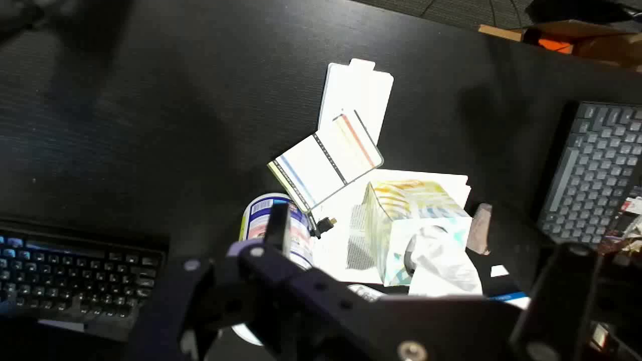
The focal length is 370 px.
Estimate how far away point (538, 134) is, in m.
0.612
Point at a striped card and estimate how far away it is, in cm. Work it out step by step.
Position in the image: (335, 156)
Edges: (285, 188), (368, 134)
Span in the image = √((368 − 285)² + (188 − 134)²) = 99 px
Real span ≈ 14.9 cm
Depth = focal length × real span / span in the image = 370 × 14.9 / 99 = 55.7 cm
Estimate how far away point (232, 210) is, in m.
0.590
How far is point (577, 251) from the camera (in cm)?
11.7
